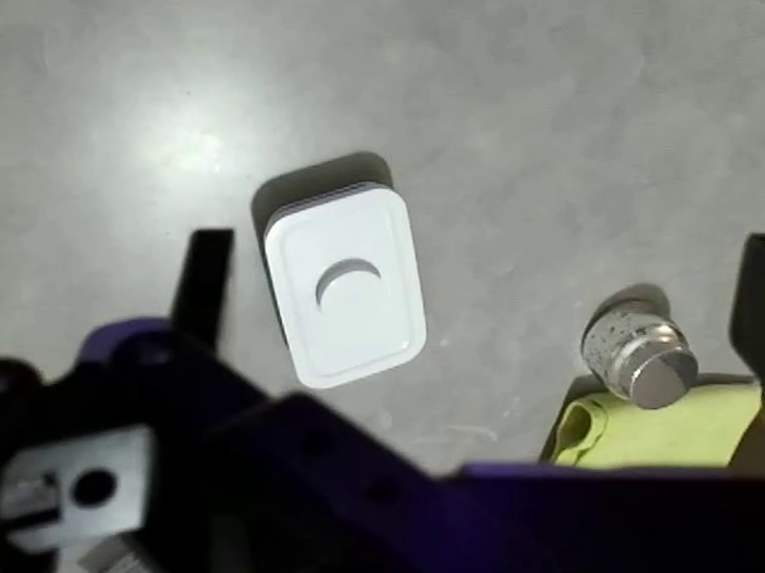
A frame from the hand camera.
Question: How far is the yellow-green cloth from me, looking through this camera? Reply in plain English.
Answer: About 85.4cm.

